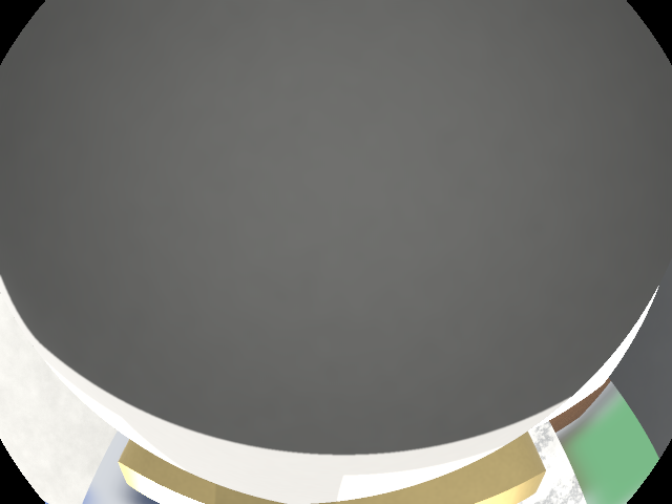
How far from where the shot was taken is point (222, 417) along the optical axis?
6 millimetres

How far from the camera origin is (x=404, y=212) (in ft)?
0.010

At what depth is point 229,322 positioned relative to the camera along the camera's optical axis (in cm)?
0.4

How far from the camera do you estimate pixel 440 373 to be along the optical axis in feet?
0.015

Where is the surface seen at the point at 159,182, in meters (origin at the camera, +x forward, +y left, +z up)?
(0.003, 0.003, 0.001)

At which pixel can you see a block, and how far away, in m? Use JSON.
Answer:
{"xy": [332, 222], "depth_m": 0.003}

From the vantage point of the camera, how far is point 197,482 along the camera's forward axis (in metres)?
0.016

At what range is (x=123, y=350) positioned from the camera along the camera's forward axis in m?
0.005

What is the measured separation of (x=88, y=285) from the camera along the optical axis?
0.004 metres

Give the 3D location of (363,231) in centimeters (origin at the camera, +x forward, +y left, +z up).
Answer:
(0.3, 0.0, 0.0)

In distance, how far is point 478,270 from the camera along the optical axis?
0.3cm
